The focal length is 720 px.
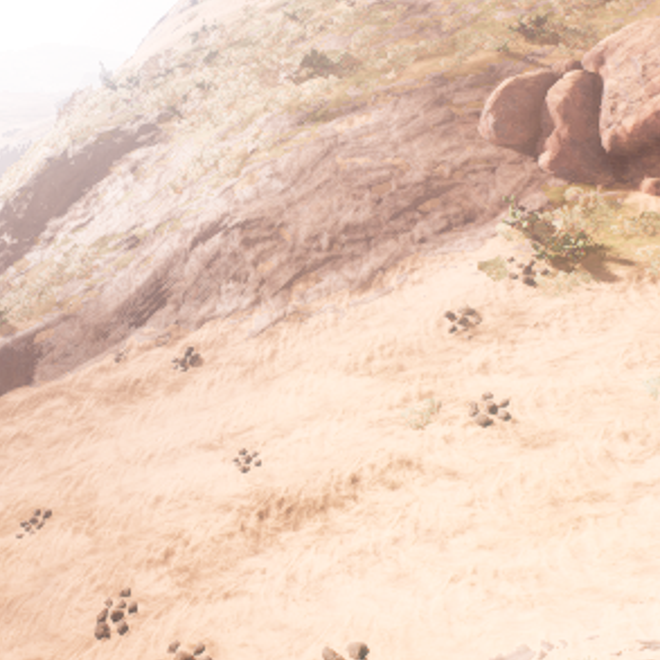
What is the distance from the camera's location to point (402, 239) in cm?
1550

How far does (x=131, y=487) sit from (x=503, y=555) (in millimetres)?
5976

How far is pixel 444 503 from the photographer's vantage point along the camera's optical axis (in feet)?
32.4

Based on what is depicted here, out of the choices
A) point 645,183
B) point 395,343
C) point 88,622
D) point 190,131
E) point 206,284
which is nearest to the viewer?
point 88,622

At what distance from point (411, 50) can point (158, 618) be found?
1588 cm

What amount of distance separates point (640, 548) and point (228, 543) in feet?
15.7

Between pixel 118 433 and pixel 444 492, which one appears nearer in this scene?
pixel 444 492

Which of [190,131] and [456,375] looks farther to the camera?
[190,131]

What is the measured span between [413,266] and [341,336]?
7.11 feet

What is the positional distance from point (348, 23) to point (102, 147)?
857 cm

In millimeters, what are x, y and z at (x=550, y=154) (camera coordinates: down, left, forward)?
(-3689, -4349, 15649)

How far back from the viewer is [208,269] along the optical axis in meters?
16.4

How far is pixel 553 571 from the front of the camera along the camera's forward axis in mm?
8259

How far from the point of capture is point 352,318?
14.4 metres

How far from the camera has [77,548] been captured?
35.7ft

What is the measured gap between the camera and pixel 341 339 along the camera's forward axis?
1412 cm

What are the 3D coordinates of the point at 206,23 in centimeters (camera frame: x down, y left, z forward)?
(-1228, 489, 2714)

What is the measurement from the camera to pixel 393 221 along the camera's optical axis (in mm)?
15760

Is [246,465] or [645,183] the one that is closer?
[246,465]

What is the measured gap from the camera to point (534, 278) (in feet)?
45.0

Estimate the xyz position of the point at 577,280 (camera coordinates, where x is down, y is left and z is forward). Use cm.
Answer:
(-97, -407, 1359)

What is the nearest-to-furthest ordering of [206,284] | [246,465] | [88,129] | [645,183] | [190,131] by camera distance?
[246,465]
[645,183]
[206,284]
[190,131]
[88,129]

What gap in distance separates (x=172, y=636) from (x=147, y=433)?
504 cm
